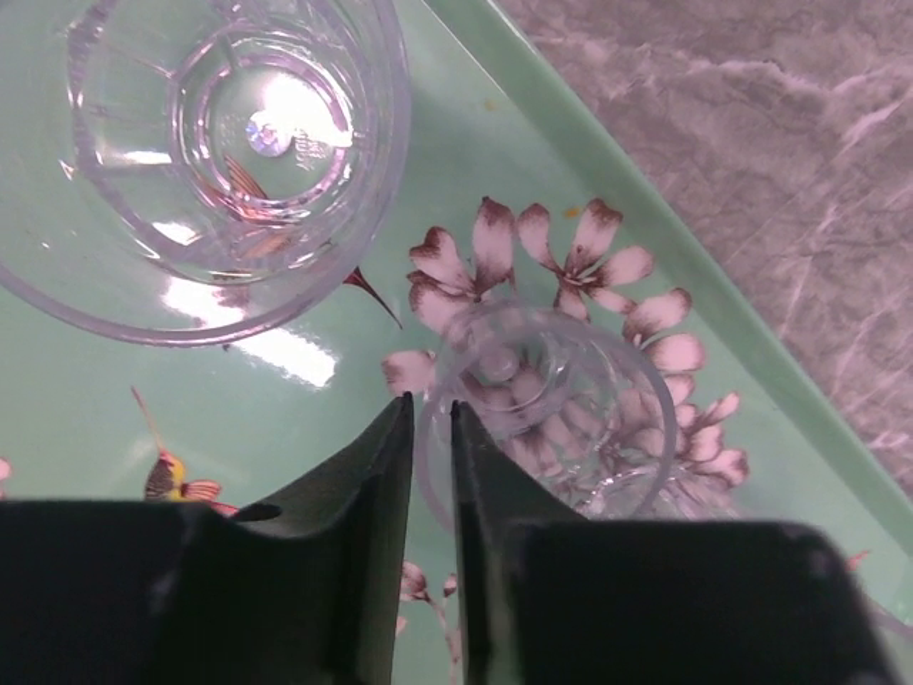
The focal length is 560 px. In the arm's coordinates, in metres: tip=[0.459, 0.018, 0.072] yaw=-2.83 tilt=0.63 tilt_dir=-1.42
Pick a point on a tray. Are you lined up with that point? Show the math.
Tray: pixel (251, 413)
Where the gripper would land if lowered vertically: (422, 358)
Gap right in the picture ≈ -0.062 m
Gap up in the picture ≈ -0.019 m
Picture right, in the arm's axes = (cos(yaw), sin(yaw)) = (cos(-2.83), sin(-2.83)) = (-0.952, -0.307)
Picture up, in the arm's axes = (-sin(yaw), cos(yaw)) = (0.307, -0.952)
Move = gap right · picture right + gap up · picture up = -0.062 · (-0.952, -0.307) + (-0.019) · (0.307, -0.952) = (0.053, 0.037) m
Target = tip + move = (0.459, 0.018) + (0.053, 0.037) = (0.512, 0.055) m
Length of the move = √(0.053² + 0.037²) = 0.065 m
Lined up (within 0.02 m)? 0.065 ≥ 0.02, so no
